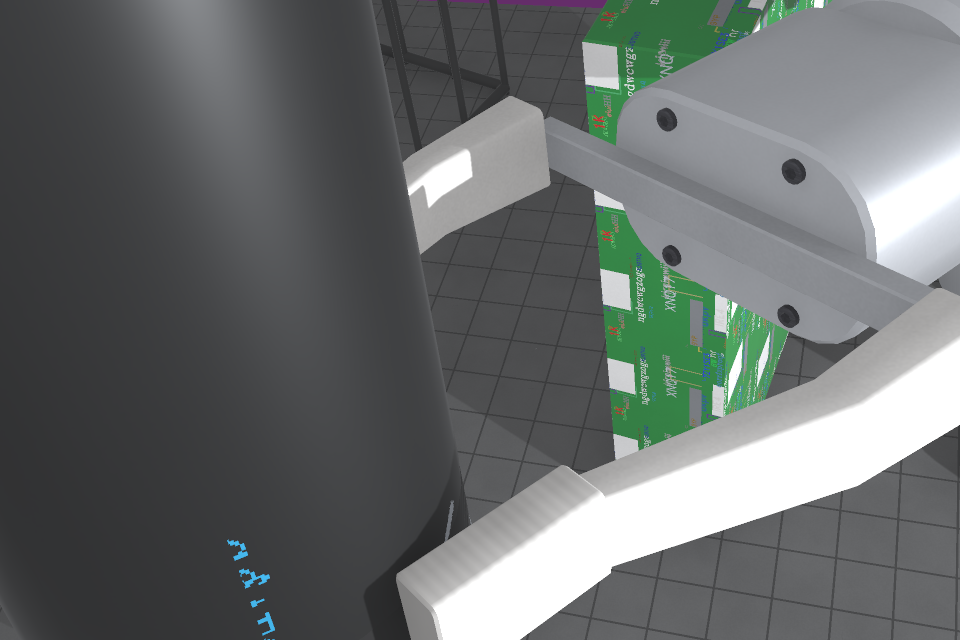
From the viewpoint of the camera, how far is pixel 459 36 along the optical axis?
35.84 inches

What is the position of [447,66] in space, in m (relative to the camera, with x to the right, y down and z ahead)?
(-0.024, -0.189, 0.870)

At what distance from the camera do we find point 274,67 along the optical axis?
123mm

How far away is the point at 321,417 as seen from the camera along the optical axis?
14.6cm

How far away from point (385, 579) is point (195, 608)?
28 mm

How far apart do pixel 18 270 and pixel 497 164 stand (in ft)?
0.532

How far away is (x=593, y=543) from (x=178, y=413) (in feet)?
0.233

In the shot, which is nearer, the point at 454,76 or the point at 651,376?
the point at 651,376

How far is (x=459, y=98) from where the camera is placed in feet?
2.633

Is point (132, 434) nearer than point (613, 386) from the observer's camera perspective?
Yes

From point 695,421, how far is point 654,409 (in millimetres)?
20

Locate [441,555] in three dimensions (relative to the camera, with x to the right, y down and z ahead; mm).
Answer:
(-6, 34, 168)

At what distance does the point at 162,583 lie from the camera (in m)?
0.149

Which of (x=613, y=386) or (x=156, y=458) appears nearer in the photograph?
(x=156, y=458)

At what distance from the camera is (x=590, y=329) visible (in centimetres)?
69.3

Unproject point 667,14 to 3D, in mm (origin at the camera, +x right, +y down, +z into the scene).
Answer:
(65, -105, 401)

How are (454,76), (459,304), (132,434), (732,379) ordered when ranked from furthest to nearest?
(454,76) > (459,304) > (732,379) > (132,434)

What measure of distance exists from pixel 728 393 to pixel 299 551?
1.279 feet

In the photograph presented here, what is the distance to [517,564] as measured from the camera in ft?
0.547

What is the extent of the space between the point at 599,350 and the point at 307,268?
0.554 meters

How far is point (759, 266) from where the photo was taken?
236 millimetres

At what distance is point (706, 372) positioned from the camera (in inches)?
19.79

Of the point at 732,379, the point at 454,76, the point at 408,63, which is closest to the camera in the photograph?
the point at 732,379
